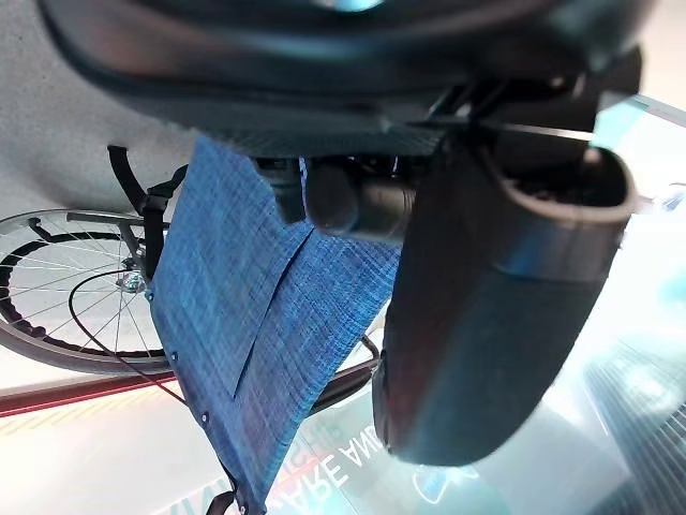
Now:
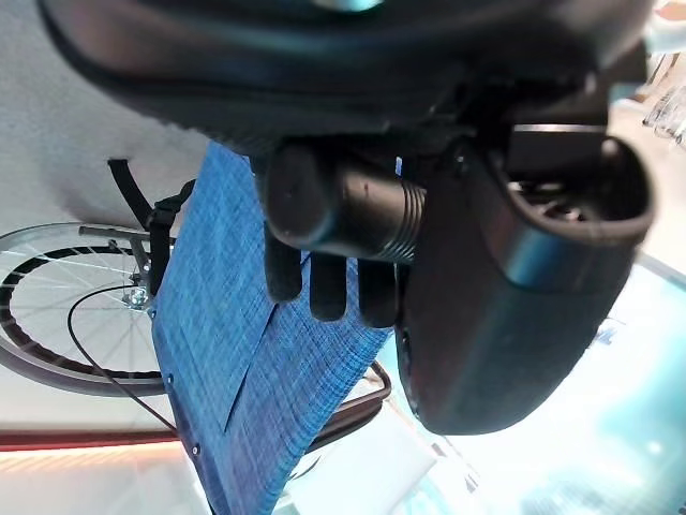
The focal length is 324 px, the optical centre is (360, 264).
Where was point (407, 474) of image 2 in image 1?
hidden
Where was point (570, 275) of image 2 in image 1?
on the gripper
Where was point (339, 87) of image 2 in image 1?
on the gripper
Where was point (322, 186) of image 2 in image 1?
moved
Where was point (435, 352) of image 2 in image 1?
on the gripper
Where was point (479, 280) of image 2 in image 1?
on the gripper
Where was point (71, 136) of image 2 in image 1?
[161, 162]
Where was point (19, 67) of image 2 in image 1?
[111, 120]
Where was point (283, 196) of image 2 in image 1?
on the gripper
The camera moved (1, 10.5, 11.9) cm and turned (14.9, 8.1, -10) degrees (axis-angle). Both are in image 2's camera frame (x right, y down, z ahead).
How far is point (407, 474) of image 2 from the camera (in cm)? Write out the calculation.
Match in image 1: hidden, so can't triangulate
Depth ≈ 136.0 cm
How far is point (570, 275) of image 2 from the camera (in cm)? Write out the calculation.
Match in image 1: it moves with the camera, so can't triangulate
Depth ≈ 4.6 cm
